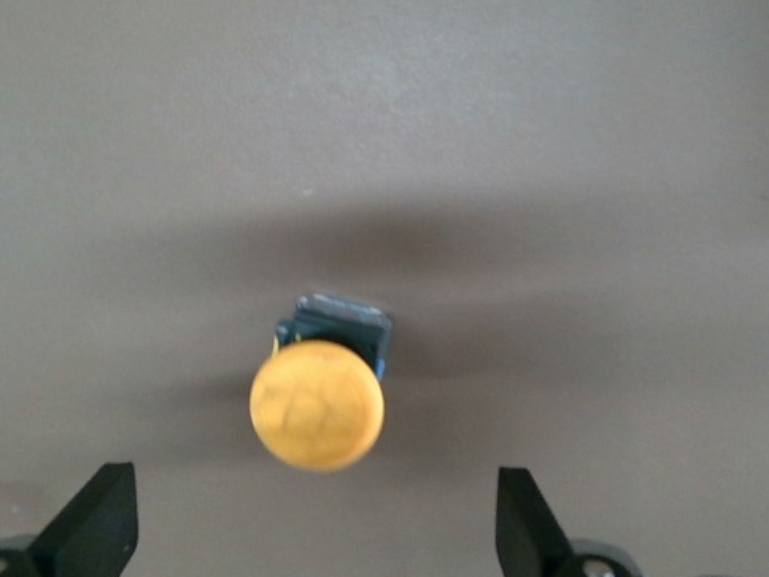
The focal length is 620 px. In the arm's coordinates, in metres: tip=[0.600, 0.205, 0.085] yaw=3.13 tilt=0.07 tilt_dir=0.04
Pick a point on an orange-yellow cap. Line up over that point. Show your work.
Orange-yellow cap: pixel (315, 406)
Where the gripper would land: (327, 463)
Offset right in the image ≈ -0.003 m
Offset up in the image ≈ 0.017 m
Image right, in the arm's axes = (cos(yaw), sin(yaw)) = (cos(3.13), sin(3.13)) = (-1.000, 0.012)
Image up, in the arm's axes = (-sin(yaw), cos(yaw)) = (-0.012, -1.000)
Move = offset right × image right + offset up × image up = -0.003 × (-1.000, 0.012) + 0.017 × (-0.012, -1.000) = (0.003, -0.017) m
Target = tip + move = (0.600, 0.205) + (0.003, -0.017) = (0.603, 0.188) m
Distance to move = √(0.003² + (-0.017)²) = 0.017 m
Lined up before moving (within 0.02 m)? 0.017 < 0.02, so yes
